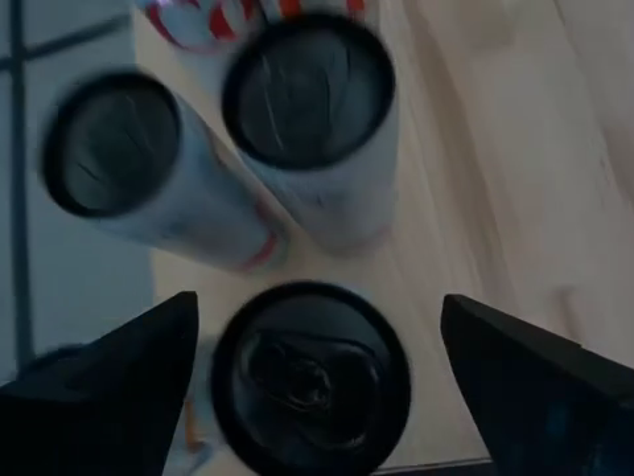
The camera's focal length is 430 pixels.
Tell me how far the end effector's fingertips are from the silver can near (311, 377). 0.7 inches
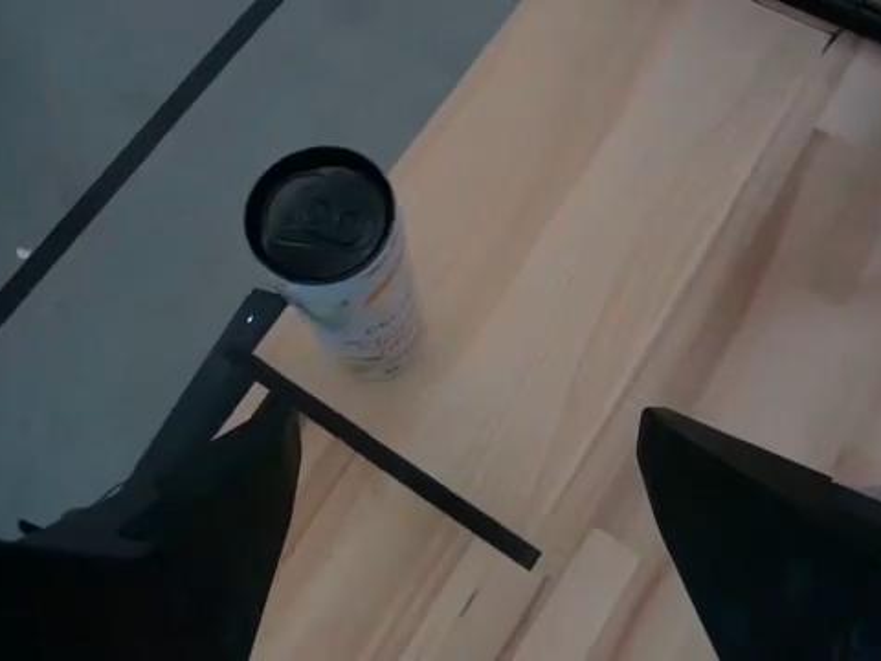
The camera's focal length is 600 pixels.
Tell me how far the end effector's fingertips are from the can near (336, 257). 4.6 inches
